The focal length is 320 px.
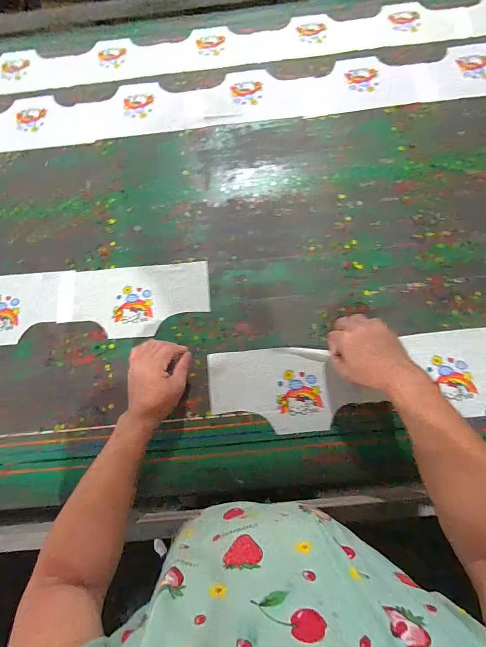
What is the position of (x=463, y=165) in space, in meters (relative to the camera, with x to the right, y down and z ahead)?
(0.469, -0.340, 0.739)

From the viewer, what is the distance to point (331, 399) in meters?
0.585

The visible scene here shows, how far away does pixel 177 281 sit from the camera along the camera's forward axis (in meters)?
0.638

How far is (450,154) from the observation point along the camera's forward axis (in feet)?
2.463

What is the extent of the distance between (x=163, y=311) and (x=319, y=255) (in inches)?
13.31

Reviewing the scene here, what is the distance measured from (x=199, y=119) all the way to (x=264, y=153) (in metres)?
0.185

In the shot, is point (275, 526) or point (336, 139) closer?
point (275, 526)

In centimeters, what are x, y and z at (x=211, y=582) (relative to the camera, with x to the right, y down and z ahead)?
(-3.4, 26.0, 31.7)

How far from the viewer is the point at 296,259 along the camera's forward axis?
669mm

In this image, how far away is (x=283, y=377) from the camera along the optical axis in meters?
0.593

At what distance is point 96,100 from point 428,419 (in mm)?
981

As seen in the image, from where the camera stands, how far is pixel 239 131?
75.5cm

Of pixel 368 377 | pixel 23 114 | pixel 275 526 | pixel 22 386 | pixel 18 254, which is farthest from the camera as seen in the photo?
pixel 23 114

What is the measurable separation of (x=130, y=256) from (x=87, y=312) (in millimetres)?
147

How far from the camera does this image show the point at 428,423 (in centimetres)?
43.5

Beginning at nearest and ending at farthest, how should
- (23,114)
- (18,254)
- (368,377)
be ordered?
(368,377) < (18,254) < (23,114)

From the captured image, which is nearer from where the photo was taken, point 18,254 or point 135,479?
point 135,479

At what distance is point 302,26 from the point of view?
2.817 feet

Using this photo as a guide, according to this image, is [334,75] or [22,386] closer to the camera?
[22,386]

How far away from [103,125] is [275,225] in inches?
19.27

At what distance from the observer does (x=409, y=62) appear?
32.81 inches

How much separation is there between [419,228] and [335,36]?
22.66 inches

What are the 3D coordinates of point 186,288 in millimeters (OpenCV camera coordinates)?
(-117, -71, 636)
